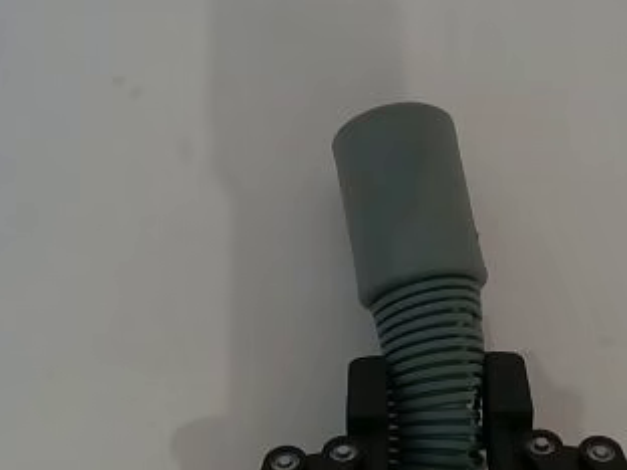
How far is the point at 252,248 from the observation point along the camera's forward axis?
0.191 metres

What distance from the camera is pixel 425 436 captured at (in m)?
0.162

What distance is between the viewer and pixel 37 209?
0.194 m

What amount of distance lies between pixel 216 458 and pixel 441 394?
0.173 feet

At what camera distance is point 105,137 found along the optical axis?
19.9cm

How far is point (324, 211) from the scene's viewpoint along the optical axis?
194 millimetres

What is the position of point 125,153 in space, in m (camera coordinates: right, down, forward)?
(-0.044, -0.019, 0.198)

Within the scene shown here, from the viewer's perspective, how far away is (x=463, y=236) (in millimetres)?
169

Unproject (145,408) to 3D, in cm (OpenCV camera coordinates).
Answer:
(-3.7, 3.9, 18.0)

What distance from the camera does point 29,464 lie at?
0.578 feet

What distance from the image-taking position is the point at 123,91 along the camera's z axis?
0.665 ft

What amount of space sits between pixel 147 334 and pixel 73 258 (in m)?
0.025

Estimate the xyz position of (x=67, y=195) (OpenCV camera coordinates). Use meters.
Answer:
(-0.057, -0.009, 0.195)

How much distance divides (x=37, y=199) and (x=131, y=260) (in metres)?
0.027

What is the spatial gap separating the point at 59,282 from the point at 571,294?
12.1cm

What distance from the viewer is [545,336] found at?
183 millimetres
